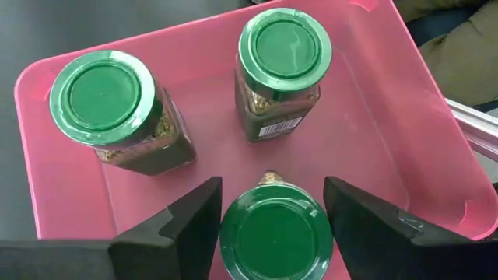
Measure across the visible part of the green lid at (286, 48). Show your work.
True span ≈ 4.5 cm
Edges: (244, 73), (323, 28)
Apparent span = √((323 - 244)² + (73 - 28)²) = 91 px
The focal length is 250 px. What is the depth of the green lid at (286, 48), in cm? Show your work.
Depth = focal length × true span / apparent span = 250 × 4.5 / 91 = 12.4 cm
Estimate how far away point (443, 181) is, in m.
0.183
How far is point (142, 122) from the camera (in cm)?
10.9
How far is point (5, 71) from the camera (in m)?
0.228
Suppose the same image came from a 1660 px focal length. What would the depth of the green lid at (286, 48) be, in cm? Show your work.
Depth = focal length × true span / apparent span = 1660 × 4.5 / 91 = 82.1 cm
